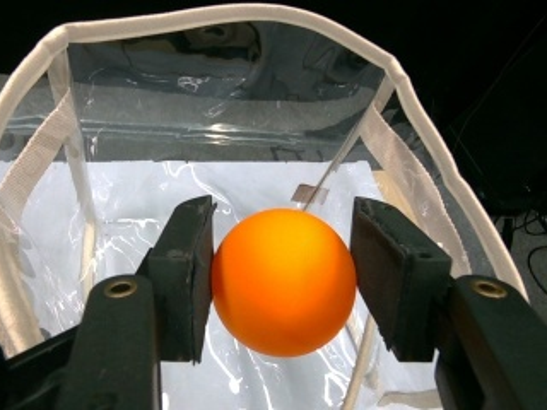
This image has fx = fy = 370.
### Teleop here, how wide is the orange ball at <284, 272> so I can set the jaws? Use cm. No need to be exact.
3

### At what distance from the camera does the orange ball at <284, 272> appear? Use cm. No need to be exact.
9

